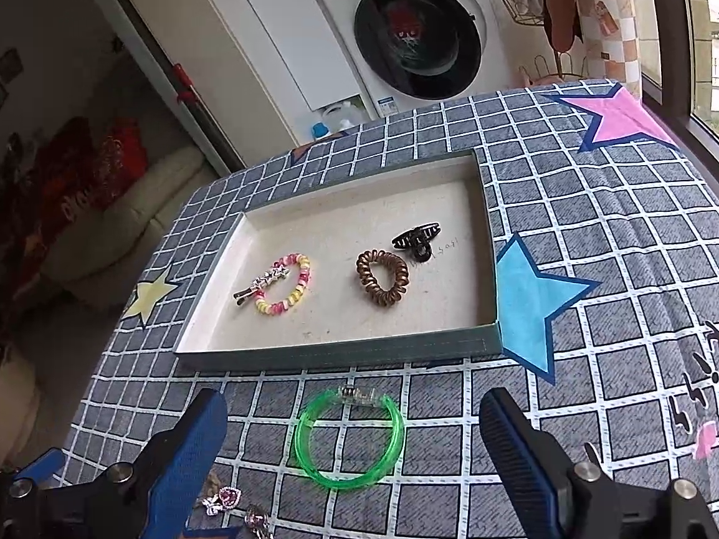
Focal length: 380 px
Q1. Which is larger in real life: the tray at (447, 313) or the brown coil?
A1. the tray

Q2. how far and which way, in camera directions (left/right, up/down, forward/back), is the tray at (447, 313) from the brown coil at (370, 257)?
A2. right: 54 mm, down: 46 mm and back: 50 mm

